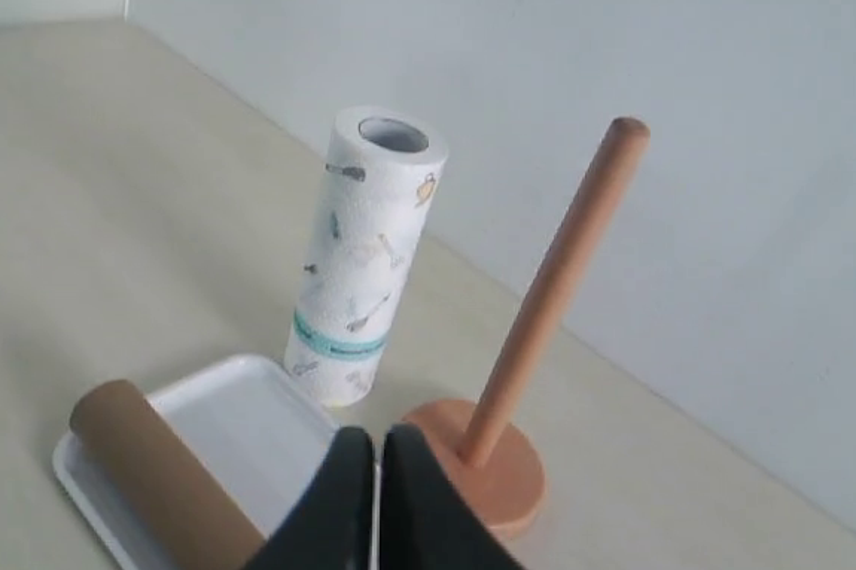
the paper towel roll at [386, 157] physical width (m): 0.075
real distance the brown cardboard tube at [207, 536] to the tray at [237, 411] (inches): 6.5
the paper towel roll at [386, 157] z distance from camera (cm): 48.6
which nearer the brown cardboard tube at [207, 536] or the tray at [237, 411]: brown cardboard tube
